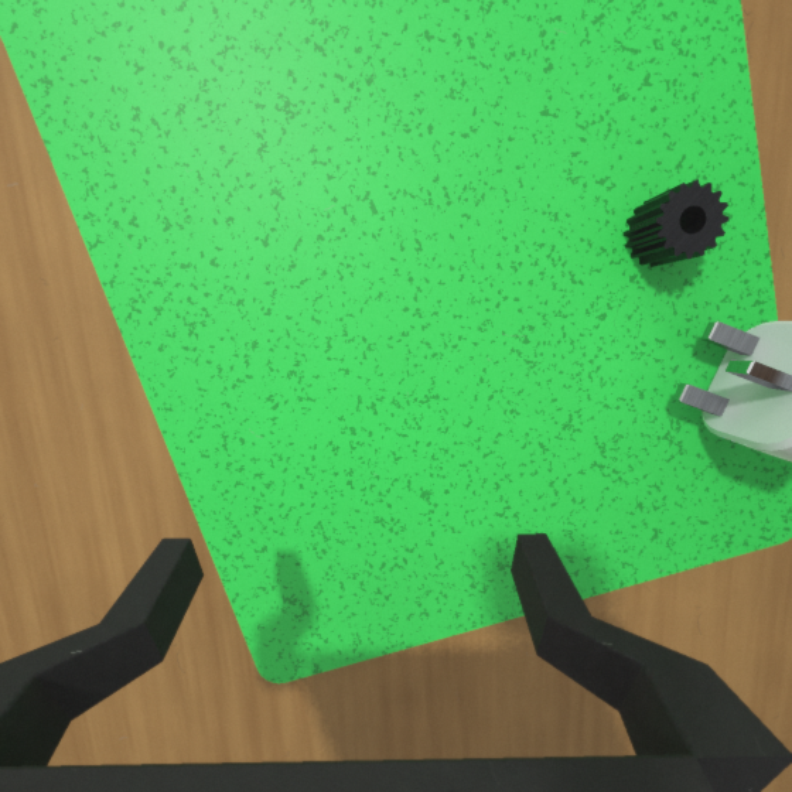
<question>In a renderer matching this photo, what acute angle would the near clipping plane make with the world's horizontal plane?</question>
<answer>10°</answer>
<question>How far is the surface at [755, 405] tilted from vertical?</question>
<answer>0°</answer>
